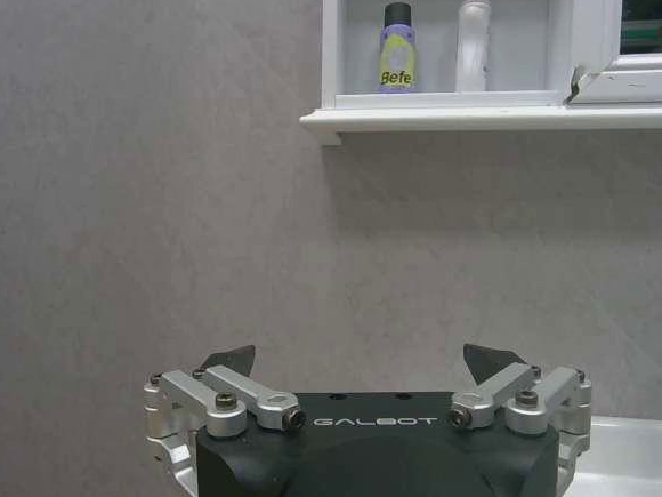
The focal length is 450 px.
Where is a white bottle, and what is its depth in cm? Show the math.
Location: (474, 27)
Edges: (458, 34), (488, 35)
Span in the image = √((488 - 458)² + (35 - 34)²) = 30 px
Physical span ≈ 3.7 cm
Depth = focal length · physical span / span in the image = 450 · 3.7 / 30 = 55.5 cm
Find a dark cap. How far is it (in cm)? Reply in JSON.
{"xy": [397, 13], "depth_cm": 55.0}
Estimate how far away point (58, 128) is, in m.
0.69
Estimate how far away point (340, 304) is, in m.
0.64
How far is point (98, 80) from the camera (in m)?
0.68
